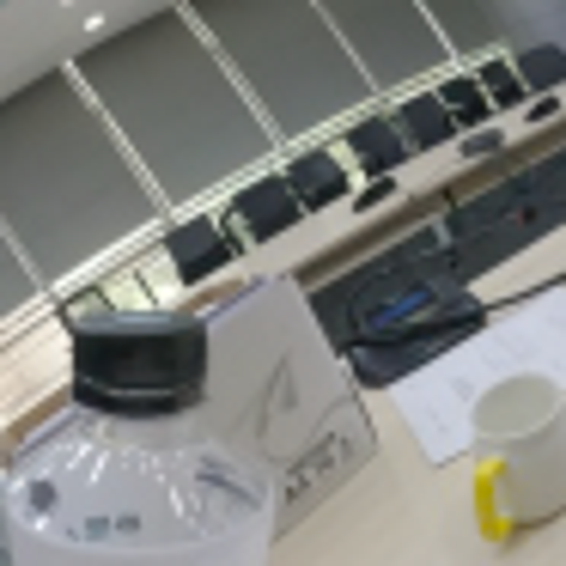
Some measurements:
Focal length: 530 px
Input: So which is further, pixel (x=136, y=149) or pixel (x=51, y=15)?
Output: Pixel (x=136, y=149) is farther.
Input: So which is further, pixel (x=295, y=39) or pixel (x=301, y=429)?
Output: Pixel (x=295, y=39) is farther.
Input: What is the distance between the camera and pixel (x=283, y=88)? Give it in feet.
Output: Roughly 17.6ft from the viewpoint.
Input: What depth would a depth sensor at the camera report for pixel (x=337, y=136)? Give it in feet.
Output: Roughly 18.3ft from the viewpoint.
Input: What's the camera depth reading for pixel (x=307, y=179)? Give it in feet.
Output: I'd say 17.2ft.
